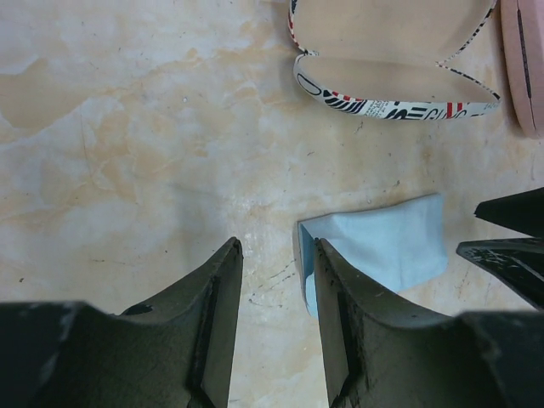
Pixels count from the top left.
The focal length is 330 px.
Align with the pink case at column 522, row 14: left or right?
Answer:
right
gripper to the light blue cloth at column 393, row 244: go left or go right?
Answer:
right
depth from camera for the light blue cloth
Answer in metres.
Answer:
0.249 m
Advance the TCP 0.5 m along its approach direction: would it remain short of the pink case at column 522, row 14? True or false?
Answer:
false
